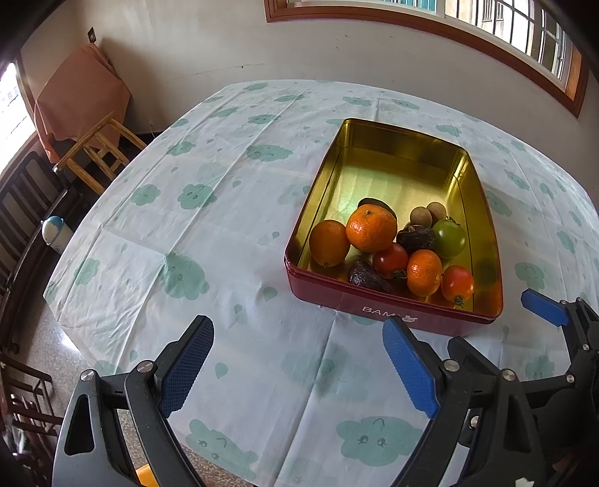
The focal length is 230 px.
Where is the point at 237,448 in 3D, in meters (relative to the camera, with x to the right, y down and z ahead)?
(-0.047, 0.148, 0.126)

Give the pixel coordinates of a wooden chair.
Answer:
(100, 149)

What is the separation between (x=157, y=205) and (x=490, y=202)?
0.470 metres

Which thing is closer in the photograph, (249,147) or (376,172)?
(376,172)

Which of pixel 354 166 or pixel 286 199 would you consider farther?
pixel 354 166

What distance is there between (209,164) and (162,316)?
230 millimetres

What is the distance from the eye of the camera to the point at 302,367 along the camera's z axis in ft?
0.526

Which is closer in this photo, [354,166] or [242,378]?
[242,378]

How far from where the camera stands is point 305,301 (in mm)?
189

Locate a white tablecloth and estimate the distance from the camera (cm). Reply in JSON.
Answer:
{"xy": [210, 239], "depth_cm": 23.2}

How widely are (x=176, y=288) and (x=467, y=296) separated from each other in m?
0.266

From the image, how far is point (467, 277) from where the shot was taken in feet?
0.518

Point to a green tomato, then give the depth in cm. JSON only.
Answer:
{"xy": [449, 238], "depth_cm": 18.1}

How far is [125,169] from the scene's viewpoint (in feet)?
1.156

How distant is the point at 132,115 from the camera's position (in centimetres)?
145.2

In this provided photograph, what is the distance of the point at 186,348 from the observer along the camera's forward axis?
80 millimetres

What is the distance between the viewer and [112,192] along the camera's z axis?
0.315 metres

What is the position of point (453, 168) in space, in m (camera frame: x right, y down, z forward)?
(0.218, -0.122, 0.255)

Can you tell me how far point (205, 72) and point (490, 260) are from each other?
61.58 inches

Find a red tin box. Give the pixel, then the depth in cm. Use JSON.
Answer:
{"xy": [389, 306], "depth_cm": 14.7}

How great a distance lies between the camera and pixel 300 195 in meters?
0.255
